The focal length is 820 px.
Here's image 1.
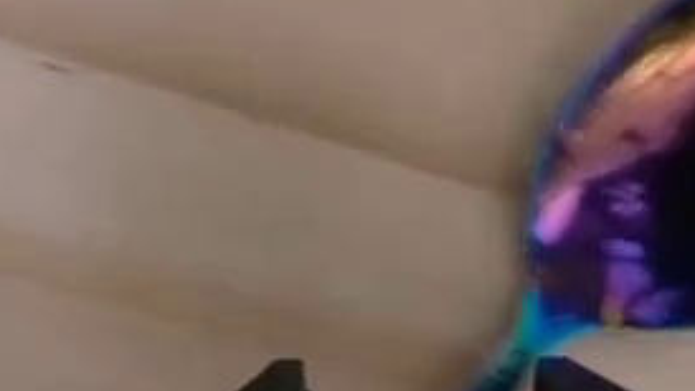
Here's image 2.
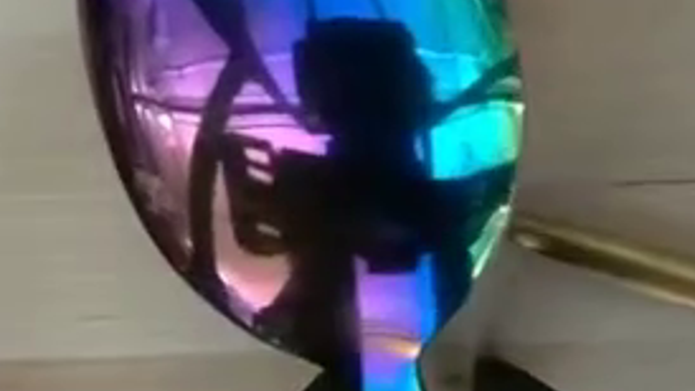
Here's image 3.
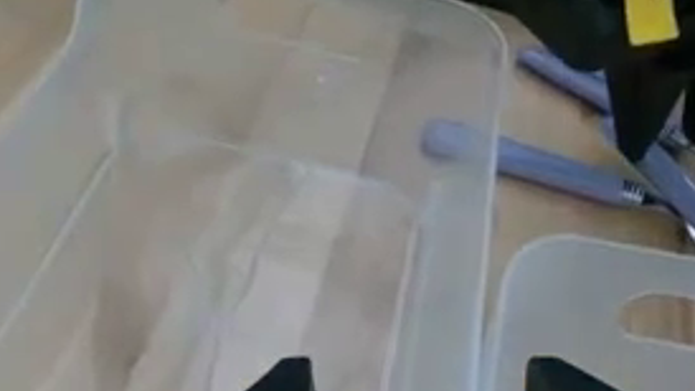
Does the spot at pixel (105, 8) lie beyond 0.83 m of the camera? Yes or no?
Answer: no
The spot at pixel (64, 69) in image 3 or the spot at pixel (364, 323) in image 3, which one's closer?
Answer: spot at pixel (364, 323) in image 3
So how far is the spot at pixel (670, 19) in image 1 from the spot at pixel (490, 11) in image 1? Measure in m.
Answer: 0.028
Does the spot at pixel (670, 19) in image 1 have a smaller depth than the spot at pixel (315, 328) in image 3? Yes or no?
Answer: yes
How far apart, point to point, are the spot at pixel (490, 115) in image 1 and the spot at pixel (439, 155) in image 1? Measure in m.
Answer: 0.010
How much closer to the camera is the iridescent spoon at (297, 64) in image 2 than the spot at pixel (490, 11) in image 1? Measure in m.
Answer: 0.044
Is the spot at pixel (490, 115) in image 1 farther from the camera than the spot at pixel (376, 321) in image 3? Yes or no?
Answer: no
